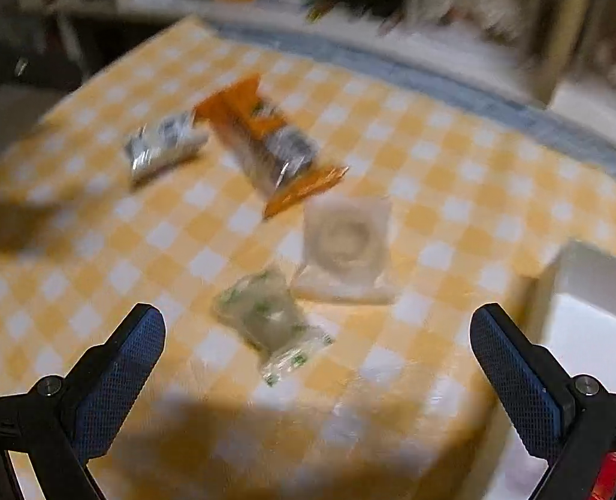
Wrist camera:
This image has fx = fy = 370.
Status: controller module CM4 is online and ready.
1. From this vantage point, how far off is the white box seen at (593, 287)?
17.6 centimetres
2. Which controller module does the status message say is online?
The status message says controller module CM4 is online.
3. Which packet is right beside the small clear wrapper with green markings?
The pale, squarish packet with a round shape inside is right beside it.
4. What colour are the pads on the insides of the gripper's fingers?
Dark blue
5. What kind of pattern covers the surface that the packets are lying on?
The packets are lying on a checked pattern.
